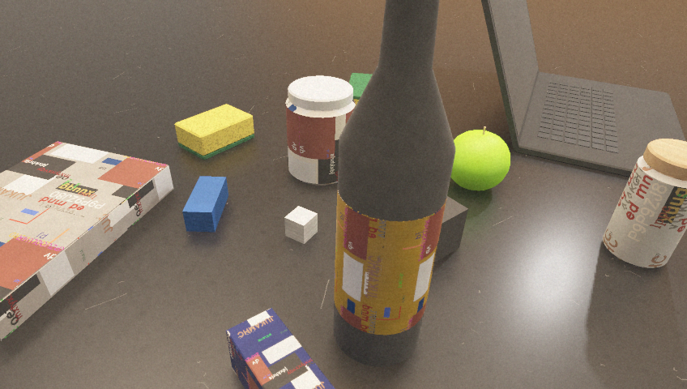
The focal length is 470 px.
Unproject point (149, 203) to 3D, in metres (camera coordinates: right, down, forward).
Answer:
(-0.224, 0.011, 0.538)

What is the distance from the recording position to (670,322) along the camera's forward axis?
1.401 ft

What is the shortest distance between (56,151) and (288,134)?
287 millimetres

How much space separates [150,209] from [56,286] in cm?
13.6

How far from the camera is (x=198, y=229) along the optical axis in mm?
510

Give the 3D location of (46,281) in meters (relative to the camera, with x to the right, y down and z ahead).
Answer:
(-0.267, 0.078, 0.419)

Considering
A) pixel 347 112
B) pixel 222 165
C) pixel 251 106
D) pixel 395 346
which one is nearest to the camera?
pixel 395 346

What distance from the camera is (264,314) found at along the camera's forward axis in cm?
36.0

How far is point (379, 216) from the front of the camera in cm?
29.4

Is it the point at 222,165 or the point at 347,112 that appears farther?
the point at 222,165

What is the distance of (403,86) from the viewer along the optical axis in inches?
10.37

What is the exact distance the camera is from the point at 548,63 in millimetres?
1020

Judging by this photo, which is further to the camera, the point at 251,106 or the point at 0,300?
the point at 251,106

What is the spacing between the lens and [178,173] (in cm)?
60.7

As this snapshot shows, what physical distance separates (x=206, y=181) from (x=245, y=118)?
15.4cm

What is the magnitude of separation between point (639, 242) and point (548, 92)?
450 millimetres

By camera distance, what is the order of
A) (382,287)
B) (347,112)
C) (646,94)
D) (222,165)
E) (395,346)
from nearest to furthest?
(382,287) < (395,346) < (347,112) < (222,165) < (646,94)

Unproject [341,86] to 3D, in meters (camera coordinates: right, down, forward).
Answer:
(-0.002, -0.131, 0.563)

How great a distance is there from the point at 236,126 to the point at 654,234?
0.516 m

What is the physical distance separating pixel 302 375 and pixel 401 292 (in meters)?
0.089

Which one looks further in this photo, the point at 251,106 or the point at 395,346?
the point at 251,106

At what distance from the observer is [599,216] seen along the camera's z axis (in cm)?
55.9

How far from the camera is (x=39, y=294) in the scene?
41.4cm
